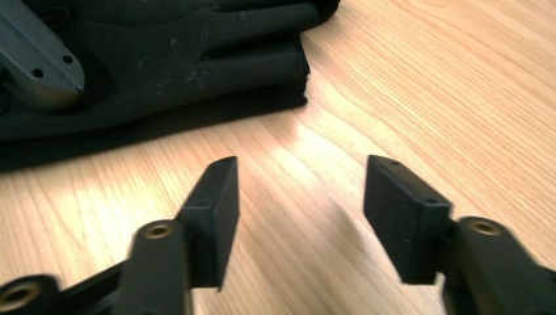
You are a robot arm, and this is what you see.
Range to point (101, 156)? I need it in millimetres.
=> 131 mm
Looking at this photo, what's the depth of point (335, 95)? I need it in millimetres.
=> 148 mm
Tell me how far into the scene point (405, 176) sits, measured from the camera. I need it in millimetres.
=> 79 mm
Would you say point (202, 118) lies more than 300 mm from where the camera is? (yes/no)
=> no
